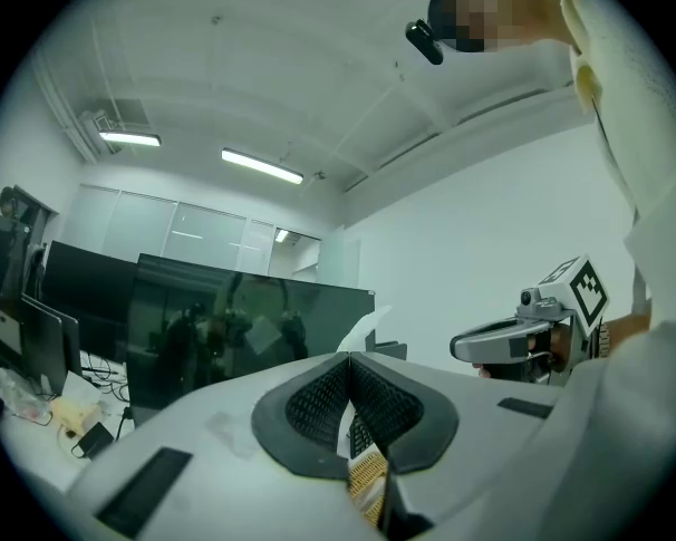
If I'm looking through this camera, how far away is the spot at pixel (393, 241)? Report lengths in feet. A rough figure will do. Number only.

7

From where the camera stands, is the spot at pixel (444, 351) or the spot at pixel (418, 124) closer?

spot at pixel (444, 351)

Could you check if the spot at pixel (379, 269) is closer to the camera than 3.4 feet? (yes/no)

no

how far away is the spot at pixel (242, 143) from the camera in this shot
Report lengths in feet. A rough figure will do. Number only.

7

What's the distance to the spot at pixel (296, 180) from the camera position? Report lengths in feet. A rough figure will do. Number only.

7

